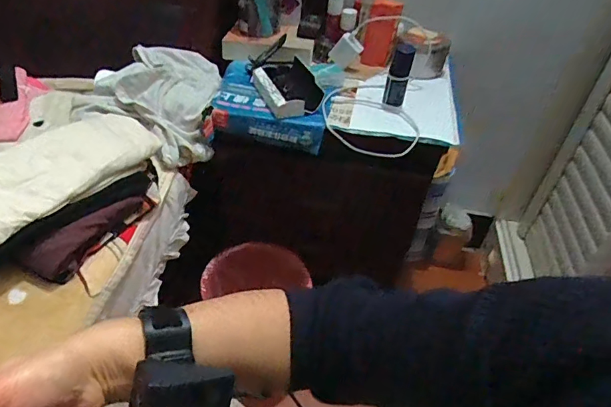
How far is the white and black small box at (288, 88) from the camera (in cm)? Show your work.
Opposite edges: (270, 66), (299, 116)
Actual span ≈ 11.0 cm
Apparent span = √((299 - 270)² + (116 - 66)²) = 58 px
Focal length ≈ 450 px
Distance from the camera = focal length · actual span / apparent span = 450 · 11.0 / 58 = 85.3 cm
